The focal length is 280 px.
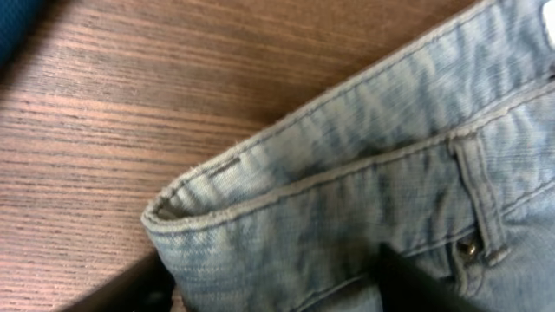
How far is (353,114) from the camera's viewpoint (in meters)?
0.09

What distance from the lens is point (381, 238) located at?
9.6 centimetres

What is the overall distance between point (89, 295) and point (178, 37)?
0.242ft

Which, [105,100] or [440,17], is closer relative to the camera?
[105,100]

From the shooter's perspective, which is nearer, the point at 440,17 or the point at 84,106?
the point at 84,106

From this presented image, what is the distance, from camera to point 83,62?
8.4 centimetres

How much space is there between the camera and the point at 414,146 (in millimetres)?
97

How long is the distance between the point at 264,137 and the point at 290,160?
0.01 metres

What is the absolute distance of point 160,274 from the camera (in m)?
0.08

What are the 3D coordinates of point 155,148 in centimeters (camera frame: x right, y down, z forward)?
(-4.0, -0.3, 9.3)

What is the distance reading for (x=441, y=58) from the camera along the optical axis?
0.314 feet

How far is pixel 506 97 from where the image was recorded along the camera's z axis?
0.10 m

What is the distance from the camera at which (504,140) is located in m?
0.10

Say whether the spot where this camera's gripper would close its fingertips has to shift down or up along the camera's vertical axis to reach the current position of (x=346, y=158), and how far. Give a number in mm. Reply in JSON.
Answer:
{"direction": "up", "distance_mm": 33}

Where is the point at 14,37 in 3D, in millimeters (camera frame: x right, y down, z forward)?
(-73, -33, 77)

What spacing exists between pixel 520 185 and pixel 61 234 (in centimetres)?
16.4

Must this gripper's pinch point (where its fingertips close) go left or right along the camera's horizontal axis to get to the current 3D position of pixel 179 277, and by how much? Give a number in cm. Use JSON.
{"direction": "left", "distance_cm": 2.7}

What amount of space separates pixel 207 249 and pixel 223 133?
1.50 inches

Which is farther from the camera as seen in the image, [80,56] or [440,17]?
[440,17]

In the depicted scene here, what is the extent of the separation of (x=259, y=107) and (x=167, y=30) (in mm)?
37

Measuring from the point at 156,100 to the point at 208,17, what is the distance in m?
0.03

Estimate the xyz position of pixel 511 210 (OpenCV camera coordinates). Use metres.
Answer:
(0.088, 0.020, 0.106)

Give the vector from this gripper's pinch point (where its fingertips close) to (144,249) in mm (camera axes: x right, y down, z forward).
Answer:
(-46, -2, 2)

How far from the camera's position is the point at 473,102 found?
0.10 m

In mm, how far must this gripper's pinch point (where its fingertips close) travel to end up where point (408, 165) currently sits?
55
